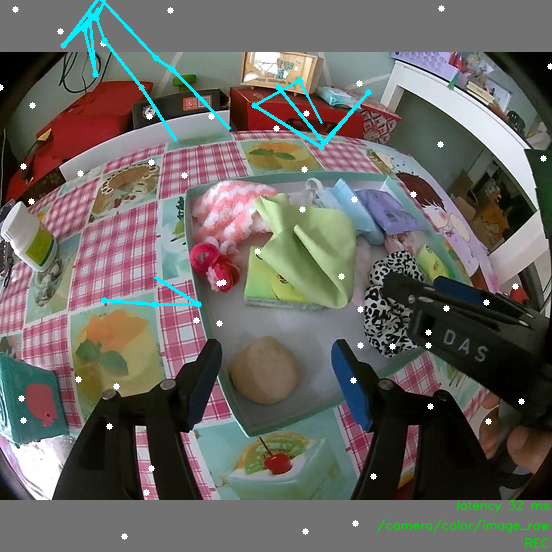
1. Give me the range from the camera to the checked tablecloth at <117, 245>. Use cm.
18.3
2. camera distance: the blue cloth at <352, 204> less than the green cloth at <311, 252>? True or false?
false
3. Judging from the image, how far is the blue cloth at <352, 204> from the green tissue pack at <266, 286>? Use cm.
13.0
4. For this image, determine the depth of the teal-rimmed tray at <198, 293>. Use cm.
14.5
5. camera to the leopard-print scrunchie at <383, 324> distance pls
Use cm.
16.0
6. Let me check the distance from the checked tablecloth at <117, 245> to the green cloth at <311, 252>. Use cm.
20.4
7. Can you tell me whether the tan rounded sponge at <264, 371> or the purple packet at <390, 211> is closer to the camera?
tan rounded sponge
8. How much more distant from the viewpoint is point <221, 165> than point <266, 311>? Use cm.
8.1
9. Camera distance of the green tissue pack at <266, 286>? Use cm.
15.5
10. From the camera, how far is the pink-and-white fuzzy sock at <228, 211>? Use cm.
17.2
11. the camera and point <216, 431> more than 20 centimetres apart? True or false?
false
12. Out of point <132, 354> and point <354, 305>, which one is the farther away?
point <354, 305>
